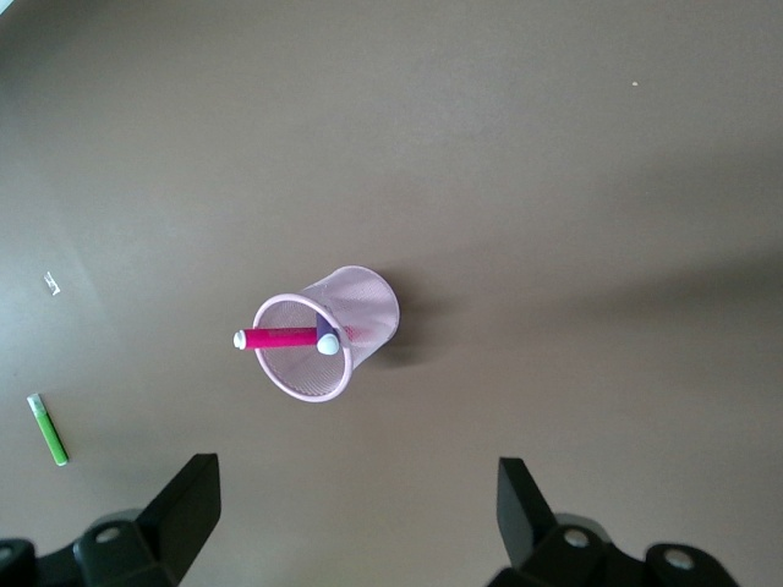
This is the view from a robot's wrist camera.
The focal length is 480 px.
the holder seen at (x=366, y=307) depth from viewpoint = 393 mm
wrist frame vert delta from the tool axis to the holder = 23 mm up
